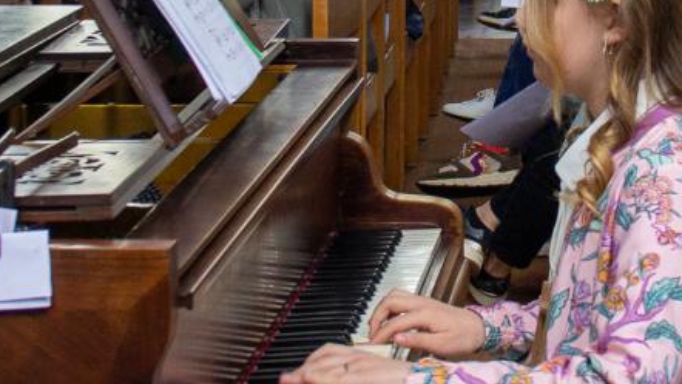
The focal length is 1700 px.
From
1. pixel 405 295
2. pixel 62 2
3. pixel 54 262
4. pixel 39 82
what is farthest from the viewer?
pixel 62 2

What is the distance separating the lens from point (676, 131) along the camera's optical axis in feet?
6.73

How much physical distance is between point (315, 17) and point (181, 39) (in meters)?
1.90

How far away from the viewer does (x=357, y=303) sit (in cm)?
255

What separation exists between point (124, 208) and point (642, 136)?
64 centimetres

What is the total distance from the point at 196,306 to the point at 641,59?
65 centimetres

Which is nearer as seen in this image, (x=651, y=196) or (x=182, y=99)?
(x=651, y=196)

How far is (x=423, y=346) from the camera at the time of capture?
235 cm

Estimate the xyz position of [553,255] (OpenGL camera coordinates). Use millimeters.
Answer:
(281, -84, -2265)

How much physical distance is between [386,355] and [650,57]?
0.50 metres

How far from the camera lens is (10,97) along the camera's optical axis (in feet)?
8.69

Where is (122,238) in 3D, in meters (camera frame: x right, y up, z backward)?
(-0.26, -0.06, -2.03)

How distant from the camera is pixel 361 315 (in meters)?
2.50

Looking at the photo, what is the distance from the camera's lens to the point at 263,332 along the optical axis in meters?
2.34

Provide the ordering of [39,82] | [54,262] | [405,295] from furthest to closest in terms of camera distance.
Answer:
[39,82] → [405,295] → [54,262]

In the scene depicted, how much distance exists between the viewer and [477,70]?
8212 mm

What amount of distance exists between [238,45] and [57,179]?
1.40ft

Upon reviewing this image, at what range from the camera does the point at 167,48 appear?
2249 millimetres

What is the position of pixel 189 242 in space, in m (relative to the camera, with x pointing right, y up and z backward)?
(-0.17, -0.06, -1.93)

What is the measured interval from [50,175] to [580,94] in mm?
716

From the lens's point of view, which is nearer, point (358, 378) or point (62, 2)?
point (358, 378)

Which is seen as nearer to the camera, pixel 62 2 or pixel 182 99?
pixel 182 99

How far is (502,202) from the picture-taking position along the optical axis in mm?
4897
